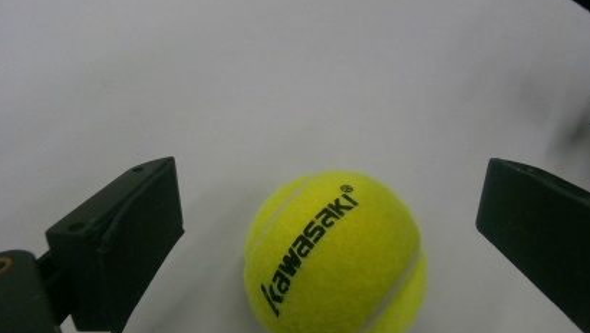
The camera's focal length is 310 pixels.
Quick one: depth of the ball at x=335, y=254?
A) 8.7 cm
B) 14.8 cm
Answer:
A
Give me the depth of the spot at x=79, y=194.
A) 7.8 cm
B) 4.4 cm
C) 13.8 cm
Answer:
C
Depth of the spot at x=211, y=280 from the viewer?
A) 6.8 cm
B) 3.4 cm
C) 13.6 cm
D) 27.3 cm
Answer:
C
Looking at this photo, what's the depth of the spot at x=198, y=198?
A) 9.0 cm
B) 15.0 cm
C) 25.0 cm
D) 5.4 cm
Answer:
B
